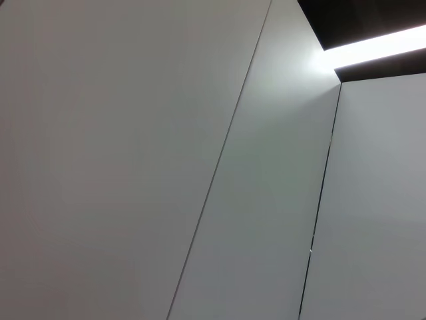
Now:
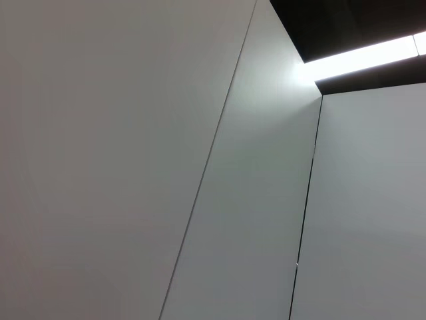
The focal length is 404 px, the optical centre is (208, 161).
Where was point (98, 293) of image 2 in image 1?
[117, 270]
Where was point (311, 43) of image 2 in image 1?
[331, 31]
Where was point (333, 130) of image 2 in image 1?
[351, 118]
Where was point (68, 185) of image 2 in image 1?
[89, 167]
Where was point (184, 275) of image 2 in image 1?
[199, 257]
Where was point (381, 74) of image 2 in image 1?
[403, 62]
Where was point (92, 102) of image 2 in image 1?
[112, 87]
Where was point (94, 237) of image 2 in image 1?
[113, 217]
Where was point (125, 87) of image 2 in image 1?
[144, 73]
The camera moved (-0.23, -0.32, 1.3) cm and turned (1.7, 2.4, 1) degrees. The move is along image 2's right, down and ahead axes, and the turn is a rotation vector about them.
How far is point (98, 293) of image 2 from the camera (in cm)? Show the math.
Match in image 1: (117, 270)
Lens distortion: small
Without the rotation = (117, 270) rotated by (-1.7, -2.4, -1) degrees = (100, 286)
Parallax in y = 286 - 293 = -7 px, too small to triangulate
Depth ≈ 48.4 cm
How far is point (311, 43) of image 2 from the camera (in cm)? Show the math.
Match in image 1: (331, 31)
Lens distortion: small
Without the rotation = (331, 31) rotated by (-1.7, -2.4, -1) degrees = (310, 44)
Parallax in x = 310 - 311 = -1 px, too small to triangulate
Depth ≈ 269.6 cm
